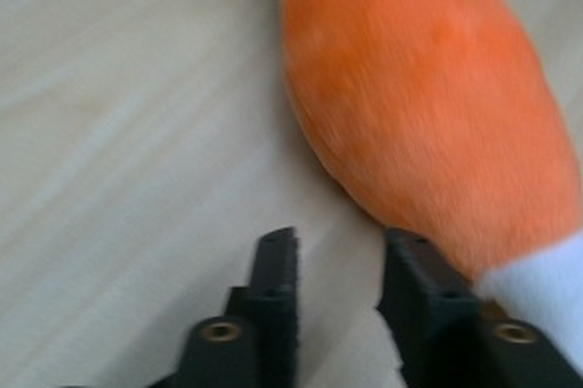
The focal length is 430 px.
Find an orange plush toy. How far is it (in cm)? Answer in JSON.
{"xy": [427, 111], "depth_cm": 11.5}
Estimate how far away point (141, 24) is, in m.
0.167
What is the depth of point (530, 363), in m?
0.063
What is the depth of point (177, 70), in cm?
16.1
